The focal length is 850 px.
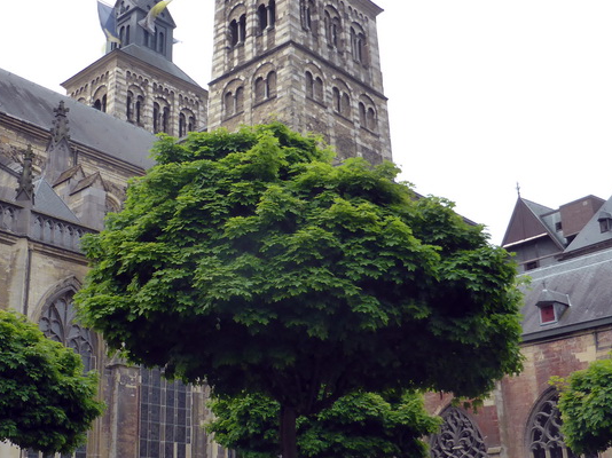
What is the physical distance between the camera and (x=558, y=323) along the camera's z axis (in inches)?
1118

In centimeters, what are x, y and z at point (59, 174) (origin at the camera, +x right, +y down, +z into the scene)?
(-889, -196, 3016)

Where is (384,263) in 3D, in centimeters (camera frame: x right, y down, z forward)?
(105, 48, 1168)

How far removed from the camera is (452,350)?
41.3 ft

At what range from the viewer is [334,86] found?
41.9 metres

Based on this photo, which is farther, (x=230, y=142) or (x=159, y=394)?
(x=159, y=394)

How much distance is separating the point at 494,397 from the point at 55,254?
14.9 metres

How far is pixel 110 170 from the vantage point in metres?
33.7

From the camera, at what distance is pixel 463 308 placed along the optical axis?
493 inches

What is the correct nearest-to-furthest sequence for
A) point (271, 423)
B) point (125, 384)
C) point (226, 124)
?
point (271, 423), point (125, 384), point (226, 124)

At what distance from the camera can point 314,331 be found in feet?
37.1

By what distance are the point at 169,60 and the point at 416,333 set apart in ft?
142

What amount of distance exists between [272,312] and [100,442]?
39.3 feet

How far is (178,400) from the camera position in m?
24.2

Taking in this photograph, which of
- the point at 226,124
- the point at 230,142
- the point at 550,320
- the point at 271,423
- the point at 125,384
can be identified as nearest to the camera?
the point at 230,142

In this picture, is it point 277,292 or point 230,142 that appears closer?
point 277,292

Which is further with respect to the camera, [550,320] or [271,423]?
[550,320]

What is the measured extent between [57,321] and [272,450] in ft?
22.9

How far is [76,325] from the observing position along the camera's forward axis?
2176 centimetres

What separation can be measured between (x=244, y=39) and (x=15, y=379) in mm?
31067

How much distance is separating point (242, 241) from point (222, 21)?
111 feet

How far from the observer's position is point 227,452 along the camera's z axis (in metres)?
24.8

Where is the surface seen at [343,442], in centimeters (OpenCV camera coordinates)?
(84, 489, 1952)
